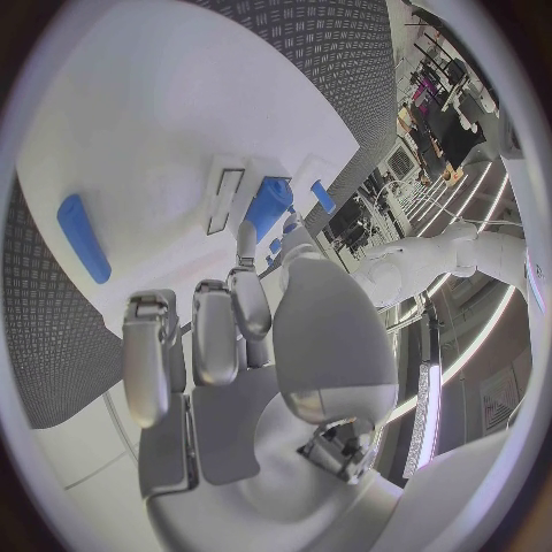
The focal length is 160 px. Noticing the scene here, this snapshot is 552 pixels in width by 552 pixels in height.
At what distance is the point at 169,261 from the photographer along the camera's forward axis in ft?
0.433

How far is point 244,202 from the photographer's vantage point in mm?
126

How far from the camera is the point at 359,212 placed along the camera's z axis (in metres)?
1.495

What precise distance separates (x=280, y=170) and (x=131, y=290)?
0.167m

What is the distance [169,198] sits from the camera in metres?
0.086

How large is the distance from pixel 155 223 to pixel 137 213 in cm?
1.8

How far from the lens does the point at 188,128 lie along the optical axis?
0.062m

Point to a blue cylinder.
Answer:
(83, 237)

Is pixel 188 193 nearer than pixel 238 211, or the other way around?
pixel 188 193

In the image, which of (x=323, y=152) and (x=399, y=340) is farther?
(x=399, y=340)

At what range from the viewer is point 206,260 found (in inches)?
7.19

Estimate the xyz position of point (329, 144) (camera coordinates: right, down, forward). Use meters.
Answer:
(0.075, -0.134, 0.163)

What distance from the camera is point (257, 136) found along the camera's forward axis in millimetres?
96

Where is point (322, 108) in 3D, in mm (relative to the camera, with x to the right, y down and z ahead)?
(49, -126, 108)

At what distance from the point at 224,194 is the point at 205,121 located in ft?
0.151

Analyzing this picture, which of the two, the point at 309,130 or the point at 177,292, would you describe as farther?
the point at 177,292

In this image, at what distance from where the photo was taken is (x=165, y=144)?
5.9cm

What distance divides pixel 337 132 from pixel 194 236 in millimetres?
194
